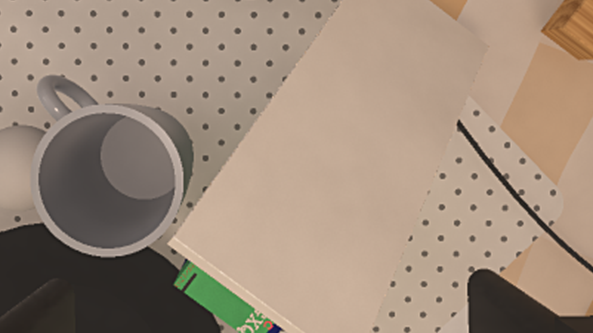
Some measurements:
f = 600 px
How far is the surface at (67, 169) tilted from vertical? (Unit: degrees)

4 degrees.

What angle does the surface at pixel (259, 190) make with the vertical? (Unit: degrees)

50 degrees.

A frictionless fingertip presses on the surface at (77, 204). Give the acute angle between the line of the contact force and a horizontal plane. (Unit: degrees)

4 degrees.

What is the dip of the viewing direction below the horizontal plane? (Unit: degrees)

81 degrees.

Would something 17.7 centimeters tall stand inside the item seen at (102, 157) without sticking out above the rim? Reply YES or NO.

NO.

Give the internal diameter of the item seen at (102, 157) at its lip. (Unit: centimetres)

7.5 centimeters.

